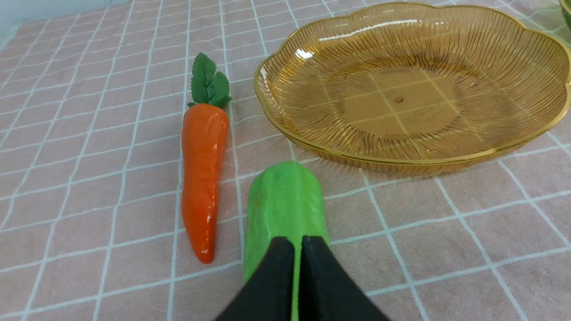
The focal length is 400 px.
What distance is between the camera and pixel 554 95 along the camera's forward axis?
0.299m

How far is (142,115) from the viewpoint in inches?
16.23

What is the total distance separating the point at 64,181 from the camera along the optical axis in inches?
13.87

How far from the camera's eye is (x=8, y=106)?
18.61 inches

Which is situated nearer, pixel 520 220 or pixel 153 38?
pixel 520 220

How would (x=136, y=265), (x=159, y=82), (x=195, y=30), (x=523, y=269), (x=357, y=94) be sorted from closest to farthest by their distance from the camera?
(x=523, y=269), (x=136, y=265), (x=357, y=94), (x=159, y=82), (x=195, y=30)

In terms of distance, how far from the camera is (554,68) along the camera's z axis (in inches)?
12.49

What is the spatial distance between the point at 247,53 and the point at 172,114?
13.2cm

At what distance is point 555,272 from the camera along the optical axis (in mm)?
226

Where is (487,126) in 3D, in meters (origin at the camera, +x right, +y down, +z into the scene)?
(0.157, -0.031, 0.317)

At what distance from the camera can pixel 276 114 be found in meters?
0.334

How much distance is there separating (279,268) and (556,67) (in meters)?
0.324

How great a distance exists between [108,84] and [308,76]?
0.246m

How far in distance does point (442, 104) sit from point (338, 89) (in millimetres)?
94

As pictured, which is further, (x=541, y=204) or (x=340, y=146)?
(x=340, y=146)

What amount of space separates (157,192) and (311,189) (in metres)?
0.140

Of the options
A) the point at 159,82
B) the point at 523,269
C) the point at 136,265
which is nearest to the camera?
the point at 523,269

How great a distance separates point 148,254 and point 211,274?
0.052m

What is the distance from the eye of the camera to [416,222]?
0.866 feet

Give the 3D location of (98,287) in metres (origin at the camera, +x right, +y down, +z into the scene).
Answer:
(-0.124, 0.080, 0.266)

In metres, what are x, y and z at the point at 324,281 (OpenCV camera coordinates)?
(0.008, 0.025, 0.088)

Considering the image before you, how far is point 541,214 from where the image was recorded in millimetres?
255

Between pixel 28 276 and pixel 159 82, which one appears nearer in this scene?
pixel 28 276
